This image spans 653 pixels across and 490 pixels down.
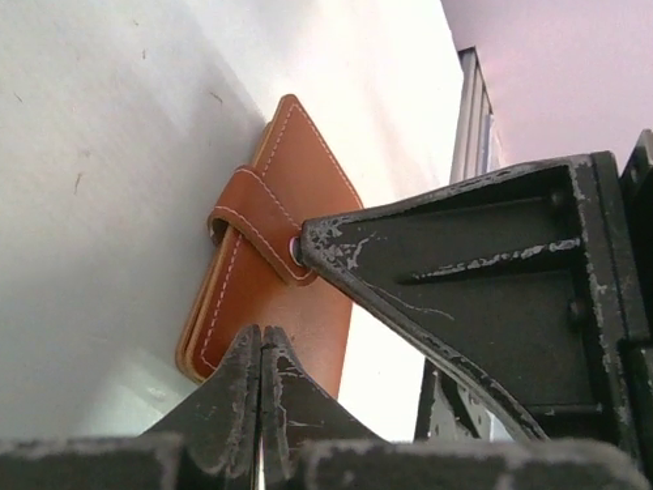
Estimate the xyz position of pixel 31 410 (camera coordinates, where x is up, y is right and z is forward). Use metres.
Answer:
(-0.034, -0.061, 0.109)

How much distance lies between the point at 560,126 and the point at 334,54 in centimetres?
46.4

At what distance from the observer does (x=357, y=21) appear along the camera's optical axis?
31.9 cm

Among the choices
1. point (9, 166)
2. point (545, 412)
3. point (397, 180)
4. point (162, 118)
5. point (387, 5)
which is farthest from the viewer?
point (387, 5)

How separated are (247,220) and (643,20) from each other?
56.1cm

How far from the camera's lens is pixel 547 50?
61.2 cm

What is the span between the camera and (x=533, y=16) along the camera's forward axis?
593mm

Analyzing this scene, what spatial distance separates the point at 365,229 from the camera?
0.570 ft

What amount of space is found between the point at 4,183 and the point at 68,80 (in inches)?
1.33

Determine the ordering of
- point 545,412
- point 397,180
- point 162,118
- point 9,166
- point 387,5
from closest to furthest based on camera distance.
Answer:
point 9,166
point 545,412
point 162,118
point 397,180
point 387,5

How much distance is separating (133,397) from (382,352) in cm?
16.4

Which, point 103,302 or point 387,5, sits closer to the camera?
point 103,302

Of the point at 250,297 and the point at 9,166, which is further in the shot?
the point at 250,297

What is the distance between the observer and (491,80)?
0.648 m

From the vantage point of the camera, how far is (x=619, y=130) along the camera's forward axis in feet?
2.149

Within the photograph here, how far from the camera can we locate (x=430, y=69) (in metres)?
0.451

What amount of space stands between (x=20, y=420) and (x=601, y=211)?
138mm

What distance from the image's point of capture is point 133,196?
0.145 meters

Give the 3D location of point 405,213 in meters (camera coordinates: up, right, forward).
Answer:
(0.009, 0.023, 0.169)

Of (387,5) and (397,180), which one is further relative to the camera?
(387,5)

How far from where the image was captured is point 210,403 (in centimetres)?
8.8

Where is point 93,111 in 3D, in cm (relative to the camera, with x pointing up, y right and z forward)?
(3.4, -5.9, 13.7)

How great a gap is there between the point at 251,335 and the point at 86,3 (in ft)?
0.311
